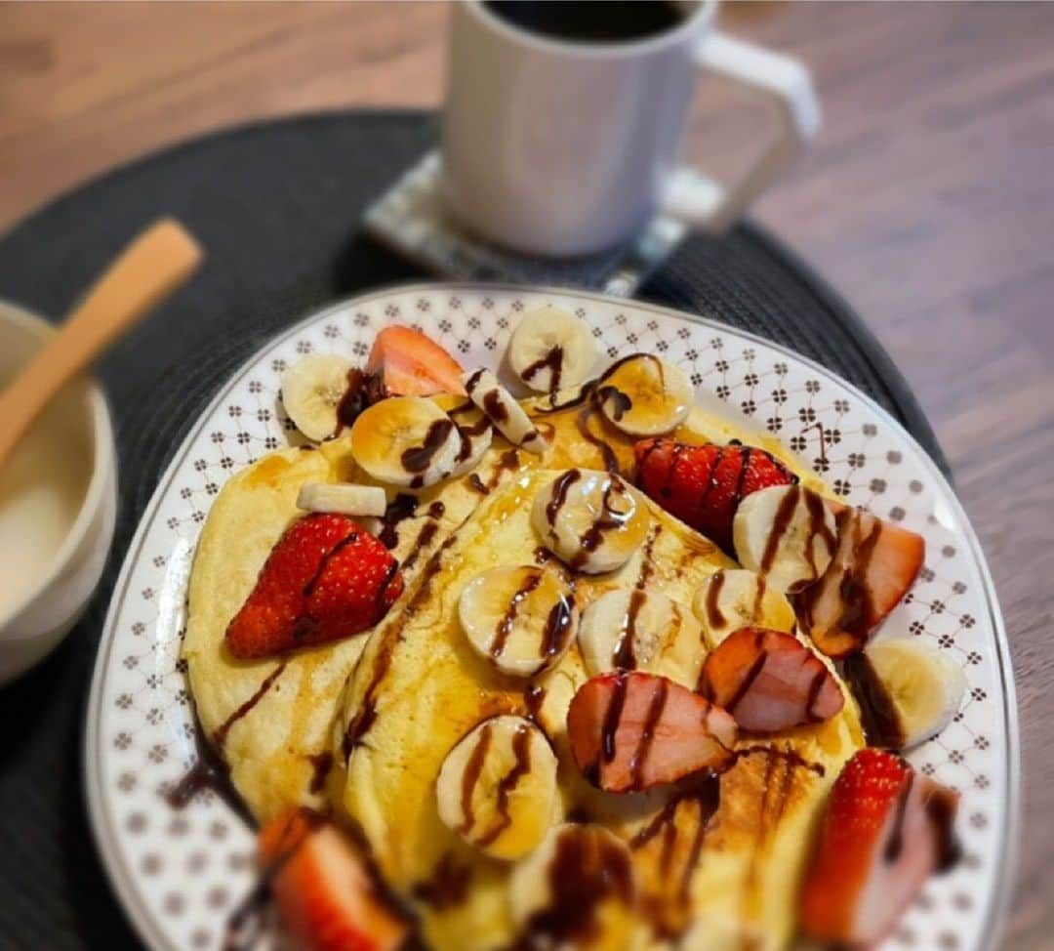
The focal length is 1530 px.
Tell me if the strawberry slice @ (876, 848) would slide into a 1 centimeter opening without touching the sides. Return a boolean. false
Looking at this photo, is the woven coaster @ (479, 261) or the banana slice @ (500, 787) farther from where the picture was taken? the woven coaster
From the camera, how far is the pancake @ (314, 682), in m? about 0.371 meters
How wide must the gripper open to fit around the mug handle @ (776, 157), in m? about 0.041 meters
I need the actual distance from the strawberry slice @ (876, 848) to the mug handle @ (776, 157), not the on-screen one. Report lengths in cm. about 22.5 centimeters
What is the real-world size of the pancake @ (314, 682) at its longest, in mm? about 143 millimeters
